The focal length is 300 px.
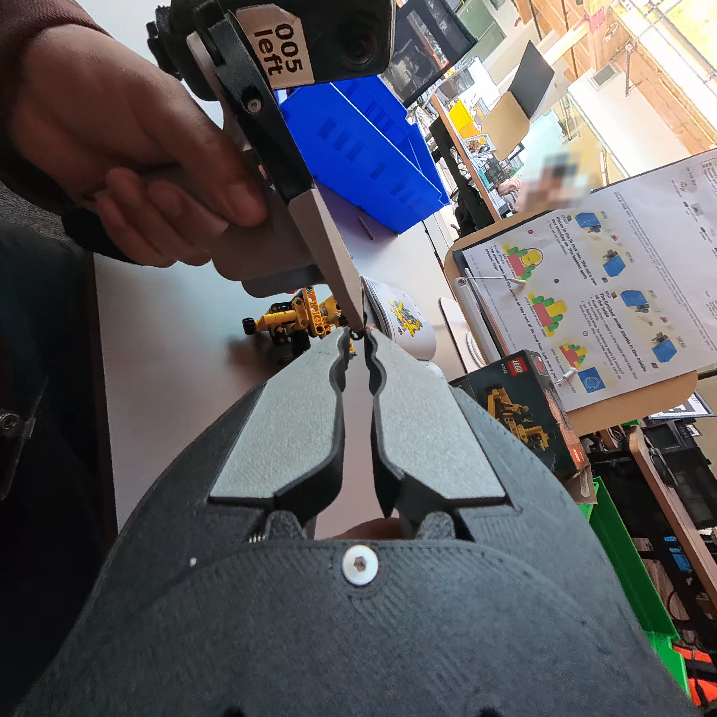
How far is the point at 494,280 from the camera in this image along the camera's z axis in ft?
1.536

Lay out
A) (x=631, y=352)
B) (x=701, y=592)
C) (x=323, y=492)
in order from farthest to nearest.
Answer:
(x=701, y=592) > (x=631, y=352) > (x=323, y=492)

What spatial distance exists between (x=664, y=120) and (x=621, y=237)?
6830mm

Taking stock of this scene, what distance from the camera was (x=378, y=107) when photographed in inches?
20.78

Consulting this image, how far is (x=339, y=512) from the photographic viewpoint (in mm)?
235

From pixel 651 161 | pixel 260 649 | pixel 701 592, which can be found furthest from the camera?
pixel 651 161

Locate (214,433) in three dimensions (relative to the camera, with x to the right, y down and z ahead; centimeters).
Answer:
(-3.8, 2.0, 7.9)

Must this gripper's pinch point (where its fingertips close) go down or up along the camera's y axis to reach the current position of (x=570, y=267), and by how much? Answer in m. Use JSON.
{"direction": "up", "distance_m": 0.120}

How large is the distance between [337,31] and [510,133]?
2272mm

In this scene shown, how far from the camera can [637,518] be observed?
5.340 feet

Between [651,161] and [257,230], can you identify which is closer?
[257,230]

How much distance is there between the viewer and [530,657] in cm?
4.1

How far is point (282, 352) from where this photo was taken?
0.259m

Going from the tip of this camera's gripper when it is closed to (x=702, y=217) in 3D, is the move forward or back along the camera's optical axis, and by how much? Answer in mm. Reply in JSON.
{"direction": "forward", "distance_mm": 284}

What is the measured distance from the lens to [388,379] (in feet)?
0.325

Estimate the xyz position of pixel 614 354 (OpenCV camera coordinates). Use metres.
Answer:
(0.355, -0.005, 0.417)

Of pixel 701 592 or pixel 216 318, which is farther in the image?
pixel 701 592

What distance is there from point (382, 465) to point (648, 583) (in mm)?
595

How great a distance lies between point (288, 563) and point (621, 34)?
26.141 ft

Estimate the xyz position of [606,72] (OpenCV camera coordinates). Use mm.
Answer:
(4079, -4699, 4944)

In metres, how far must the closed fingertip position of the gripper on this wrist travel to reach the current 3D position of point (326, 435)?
0.082

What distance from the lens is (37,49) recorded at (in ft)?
0.397

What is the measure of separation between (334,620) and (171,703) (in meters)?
0.021

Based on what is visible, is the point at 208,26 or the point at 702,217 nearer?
the point at 208,26

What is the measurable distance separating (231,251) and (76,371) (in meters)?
0.215

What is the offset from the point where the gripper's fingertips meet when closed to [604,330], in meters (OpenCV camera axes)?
(0.346, -0.025, 0.270)

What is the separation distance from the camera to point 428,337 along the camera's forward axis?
0.421 metres
